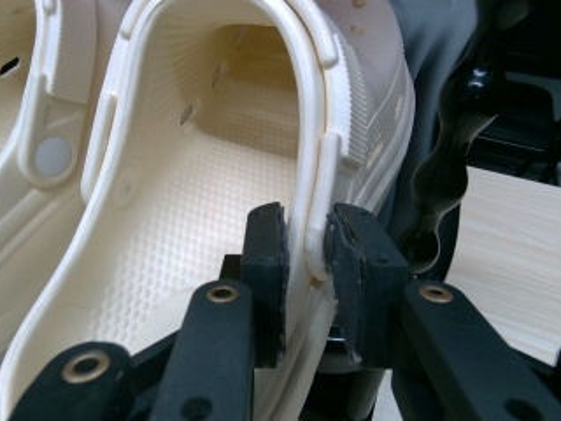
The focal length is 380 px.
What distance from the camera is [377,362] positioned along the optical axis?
81 millimetres

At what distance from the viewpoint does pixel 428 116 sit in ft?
0.70

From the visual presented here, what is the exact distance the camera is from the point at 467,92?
0.326 ft

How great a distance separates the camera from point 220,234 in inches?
5.86

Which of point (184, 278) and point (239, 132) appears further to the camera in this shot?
point (239, 132)

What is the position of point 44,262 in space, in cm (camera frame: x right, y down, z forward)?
(-9.3, 2.0, 14.8)

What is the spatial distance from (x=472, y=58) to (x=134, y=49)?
0.330ft

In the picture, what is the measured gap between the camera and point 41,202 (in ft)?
0.47

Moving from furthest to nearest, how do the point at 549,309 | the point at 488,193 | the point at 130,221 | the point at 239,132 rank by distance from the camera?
the point at 488,193 → the point at 549,309 → the point at 239,132 → the point at 130,221

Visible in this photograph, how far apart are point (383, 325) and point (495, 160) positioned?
3.774 feet

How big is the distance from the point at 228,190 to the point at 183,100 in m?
0.04

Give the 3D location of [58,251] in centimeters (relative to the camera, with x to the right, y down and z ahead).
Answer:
(-8.9, 1.7, 15.2)

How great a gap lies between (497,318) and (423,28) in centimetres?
21.7

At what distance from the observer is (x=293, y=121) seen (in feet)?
0.60

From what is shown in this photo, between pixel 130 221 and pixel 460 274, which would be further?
pixel 460 274

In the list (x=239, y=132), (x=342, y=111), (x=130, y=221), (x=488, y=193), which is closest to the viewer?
(x=342, y=111)

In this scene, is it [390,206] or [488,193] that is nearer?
[390,206]

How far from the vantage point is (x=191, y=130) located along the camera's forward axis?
0.572ft

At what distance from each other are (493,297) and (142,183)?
287mm

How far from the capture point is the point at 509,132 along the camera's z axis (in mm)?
1028

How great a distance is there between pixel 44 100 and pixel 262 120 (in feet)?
0.30

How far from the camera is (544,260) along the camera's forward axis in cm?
34.1

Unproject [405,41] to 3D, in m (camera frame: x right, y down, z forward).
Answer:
(0.080, -0.108, 0.244)
